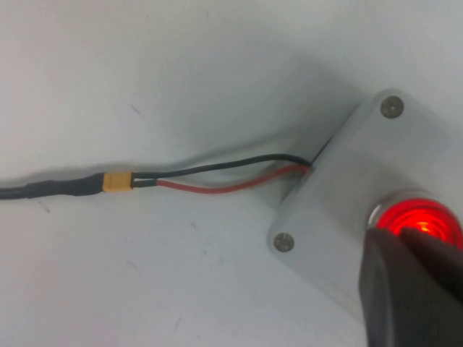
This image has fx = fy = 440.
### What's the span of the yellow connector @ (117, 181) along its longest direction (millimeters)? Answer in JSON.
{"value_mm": 15}

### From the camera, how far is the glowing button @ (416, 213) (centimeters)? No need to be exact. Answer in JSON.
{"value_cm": 13}

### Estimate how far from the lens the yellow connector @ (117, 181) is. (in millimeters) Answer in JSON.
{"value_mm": 230}

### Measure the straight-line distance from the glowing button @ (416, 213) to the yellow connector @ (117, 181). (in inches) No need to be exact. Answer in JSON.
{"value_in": 6}

